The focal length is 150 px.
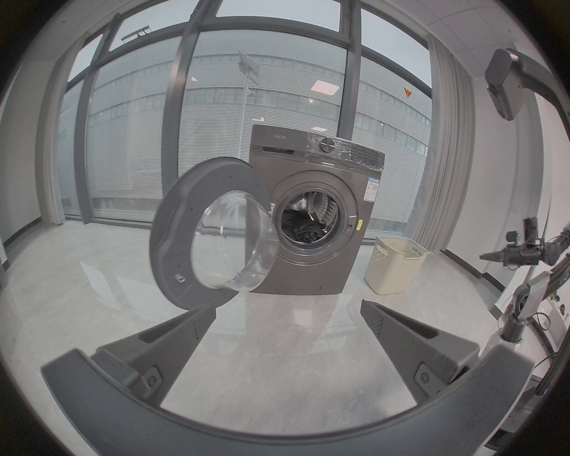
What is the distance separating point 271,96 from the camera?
1.035m

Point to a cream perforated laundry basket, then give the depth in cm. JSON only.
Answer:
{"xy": [394, 264], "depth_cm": 79.4}

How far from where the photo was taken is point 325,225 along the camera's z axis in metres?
0.836

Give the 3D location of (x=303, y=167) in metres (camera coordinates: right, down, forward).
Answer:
(0.075, -0.230, 0.574)

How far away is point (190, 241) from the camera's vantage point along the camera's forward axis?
29.1 cm

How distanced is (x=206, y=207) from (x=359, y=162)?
23.15 inches

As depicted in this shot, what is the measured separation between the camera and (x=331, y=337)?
61.2 centimetres

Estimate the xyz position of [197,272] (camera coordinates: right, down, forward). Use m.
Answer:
(-0.201, 0.105, 0.322)

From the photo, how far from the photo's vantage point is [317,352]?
54.1 cm

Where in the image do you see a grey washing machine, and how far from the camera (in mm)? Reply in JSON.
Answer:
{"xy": [314, 164], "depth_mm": 570}

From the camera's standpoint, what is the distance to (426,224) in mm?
1347

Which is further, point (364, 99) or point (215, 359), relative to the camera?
point (364, 99)

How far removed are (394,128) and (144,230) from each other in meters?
2.702

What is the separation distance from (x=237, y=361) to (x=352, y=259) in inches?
28.19

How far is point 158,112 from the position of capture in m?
0.919

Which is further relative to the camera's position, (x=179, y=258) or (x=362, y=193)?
(x=362, y=193)

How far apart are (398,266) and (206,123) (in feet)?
5.803

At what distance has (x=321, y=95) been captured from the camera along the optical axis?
106.1 centimetres

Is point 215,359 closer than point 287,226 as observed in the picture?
Yes
